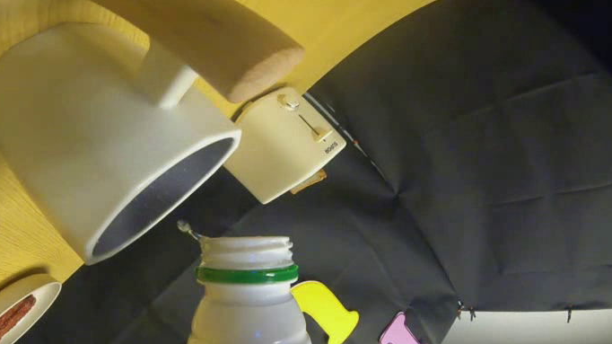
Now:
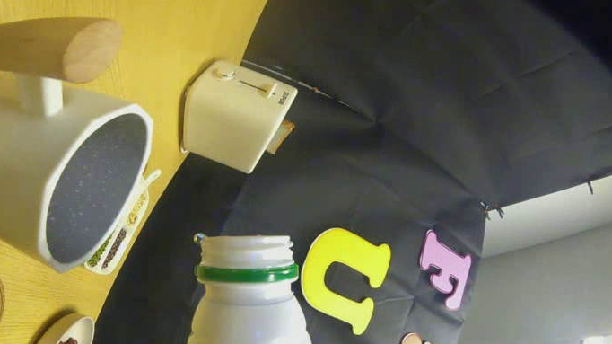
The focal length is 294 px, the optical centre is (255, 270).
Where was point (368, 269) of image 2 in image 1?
[331, 329]
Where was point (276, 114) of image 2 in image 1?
[318, 161]
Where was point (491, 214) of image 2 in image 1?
[463, 314]
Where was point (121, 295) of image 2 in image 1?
[93, 270]
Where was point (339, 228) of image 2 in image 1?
[320, 283]
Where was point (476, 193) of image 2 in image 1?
[457, 291]
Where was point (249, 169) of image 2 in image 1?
[265, 200]
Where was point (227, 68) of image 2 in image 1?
[293, 98]
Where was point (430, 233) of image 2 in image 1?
[400, 315]
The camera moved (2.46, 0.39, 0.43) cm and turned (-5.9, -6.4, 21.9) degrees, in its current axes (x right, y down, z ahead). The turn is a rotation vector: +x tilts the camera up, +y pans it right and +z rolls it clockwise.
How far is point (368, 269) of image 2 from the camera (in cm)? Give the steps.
Match in image 1: (331, 329)
Lens distortion: too large to triangulate
Depth by eye ≈ 89.0 cm
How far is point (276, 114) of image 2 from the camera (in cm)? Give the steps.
Match in image 1: (318, 161)
Lens distortion: too large to triangulate
Depth by eye ≈ 39.2 cm
